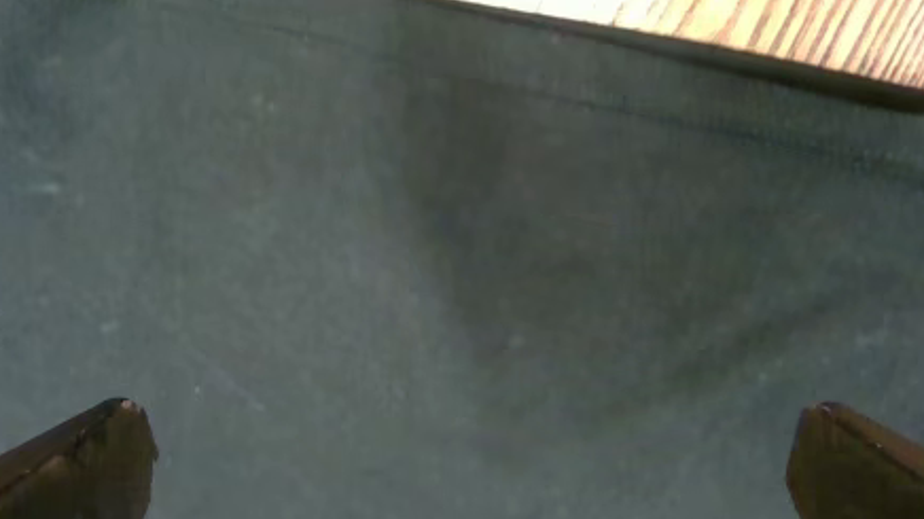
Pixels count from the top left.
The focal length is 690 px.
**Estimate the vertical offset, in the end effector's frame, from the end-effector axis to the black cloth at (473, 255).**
down: 3.3 centimetres

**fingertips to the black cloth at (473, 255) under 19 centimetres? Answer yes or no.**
yes

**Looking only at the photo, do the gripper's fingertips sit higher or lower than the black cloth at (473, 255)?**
lower

